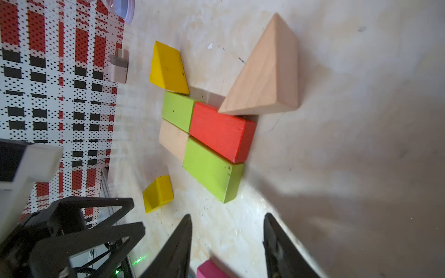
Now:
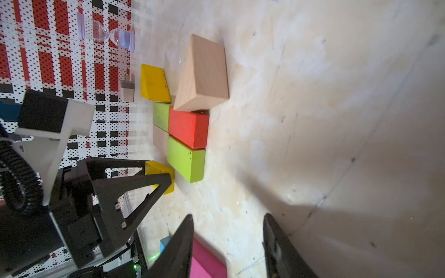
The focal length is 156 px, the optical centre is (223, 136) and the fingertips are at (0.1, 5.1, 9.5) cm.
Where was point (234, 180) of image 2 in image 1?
[293, 211]
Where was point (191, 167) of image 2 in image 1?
[227, 184]
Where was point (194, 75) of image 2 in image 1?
[275, 75]
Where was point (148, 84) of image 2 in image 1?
[163, 69]
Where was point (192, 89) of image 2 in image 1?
[269, 93]
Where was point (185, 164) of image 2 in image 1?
[216, 177]
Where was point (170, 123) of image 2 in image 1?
[193, 122]
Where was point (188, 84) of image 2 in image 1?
[258, 84]
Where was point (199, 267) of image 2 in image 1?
out of view
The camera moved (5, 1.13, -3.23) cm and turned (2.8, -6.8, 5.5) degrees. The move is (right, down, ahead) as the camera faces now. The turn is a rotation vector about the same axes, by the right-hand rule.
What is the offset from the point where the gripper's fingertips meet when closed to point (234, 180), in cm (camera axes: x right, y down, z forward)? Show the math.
Match in image 1: (293, 211)
Lens distortion: small
With the camera's turn undone = (293, 211) rotated by (-2.8, 6.8, -5.5) degrees = (327, 217)
Parallax in x = 327 − 234 = 93 px
Pixels from centre = 327 − 223 = 104 px
Depth = (focal length × move right − pixels from centre × move ahead) ÷ parallax = (156 × 5 − 104 × (-3.23)) ÷ 93 = (780 − (-335.92)) ÷ 93 = 1115.92 ÷ 93 = 12.0 cm
Right of the camera ≈ 0.9 cm
Down from the camera ≈ 3.2 cm
Offset = (right, down, depth) − fingertips = (0.9, 3.2, 12.0) − (0.1, 5.1, 9.5) = (0.8, -1.9, 2.5) cm
Between the fingers? no
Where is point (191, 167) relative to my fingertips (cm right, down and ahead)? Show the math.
Match in image 1: (227, 184)
Lens distortion: small
With the camera's turn undone = (227, 184) rotated by (-2.8, 6.8, -5.5) degrees = (251, 192)
Parallax in x = 251 − 191 = 60 px
Pixels from centre = 251 − 223 = 28 px
Depth = (focal length × move right − pixels from centre × move ahead) ÷ parallax = (156 × 5 − 28 × (-3.23)) ÷ 60 = (780 − (-90.44)) ÷ 60 = 870.44 ÷ 60 = 14.5 cm
Right of the camera ≈ -3.0 cm
Down from the camera ≈ 2.6 cm
Offset = (right, down, depth) − fingertips = (-3.0, 2.6, 14.5) − (0.1, 5.1, 9.5) = (-3.1, -2.5, 5.0) cm
Between the fingers? no
